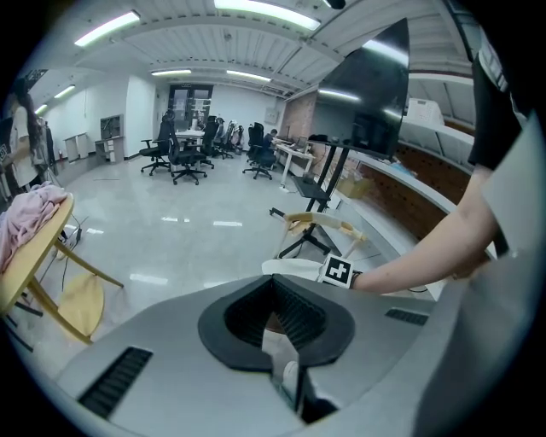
**Question:** Along the viewing direction, how far away is the surface at (299, 146) (cm)?
**Answer:** 271.7cm

**Question:** Hey, which is nearer the camera, the surface at (319, 98) or the surface at (367, 244)?
**Answer:** The surface at (319, 98)

**Question:** Verify: the surface at (221, 253) has smaller depth from the camera than the surface at (304, 131). Answer yes or no.
**Answer:** Yes

**Question:** What is the distance between the camera and the surface at (159, 224) (cm)?
**Answer:** 107.5cm

**Question:** From the camera, how far is the surface at (346, 186) (cm)?
**Answer:** 113.5cm

